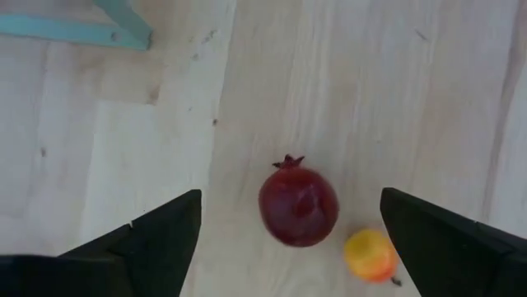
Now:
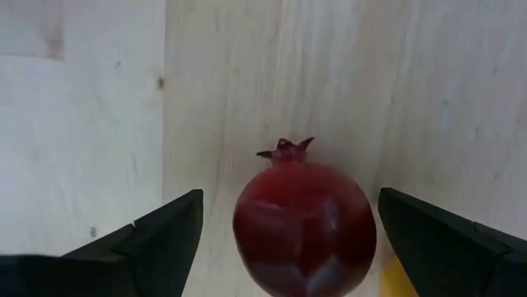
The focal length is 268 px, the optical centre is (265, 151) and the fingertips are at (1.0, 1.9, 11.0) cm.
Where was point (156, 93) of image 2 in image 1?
[211, 127]
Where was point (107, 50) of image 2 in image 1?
[184, 101]
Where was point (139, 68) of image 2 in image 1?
[203, 112]
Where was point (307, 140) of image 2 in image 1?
[301, 158]
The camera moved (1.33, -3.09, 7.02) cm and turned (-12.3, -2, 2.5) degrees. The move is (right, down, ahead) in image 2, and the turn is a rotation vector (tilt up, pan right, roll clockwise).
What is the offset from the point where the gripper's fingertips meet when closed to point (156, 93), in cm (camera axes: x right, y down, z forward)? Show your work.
Match in image 1: (211, 127)
Lens distortion: small
Without the rotation = (211, 127) rotated by (12.3, 2, -2.5) degrees = (216, 70)
Parallax in x = 216 - 156 = 60 px
Pixels from centre = 216 - 265 = -49 px
Depth = (focal length * move right - pixels from centre * move ahead) / parallax = (268 * 1.33 - (-49) * 7.02) / 60 = (356.44 - (-343.98)) / 60 = 700.42 / 60 = 11.7 cm
Right of the camera = (x - centre x) * depth / focal length = (156 - 265) * 11.7 / 268 = -4.8 cm
Down from the camera = (y - centre y) * depth / focal length = (93 - 151) * 11.7 / 268 = -2.5 cm
From the fingertips = (right, down, depth) - fingertips = (-4.8, -2.5, 11.7) - (1.0, 1.9, 11.0) = (-5.8, -4.4, 0.7) cm
Between the fingers? no
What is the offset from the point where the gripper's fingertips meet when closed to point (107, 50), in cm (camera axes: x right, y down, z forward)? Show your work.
Match in image 1: (184, 101)
Lens distortion: small
Without the rotation = (184, 101) rotated by (12.3, 2, -2.5) degrees = (186, 43)
Parallax in x = 186 - 107 = 79 px
Pixels from centre = 186 - 265 = -79 px
Depth = (focal length * move right - pixels from centre * move ahead) / parallax = (268 * 1.33 - (-79) * 7.02) / 79 = (356.44 - (-554.58)) / 79 = 911.02 / 79 = 11.5 cm
Right of the camera = (x - centre x) * depth / focal length = (107 - 265) * 11.5 / 268 = -6.8 cm
Down from the camera = (y - centre y) * depth / focal length = (50 - 151) * 11.5 / 268 = -4.3 cm
From the fingertips = (right, down, depth) - fingertips = (-6.8, -4.3, 11.5) - (1.0, 1.9, 11.0) = (-7.8, -6.2, 0.5) cm
Between the fingers? no
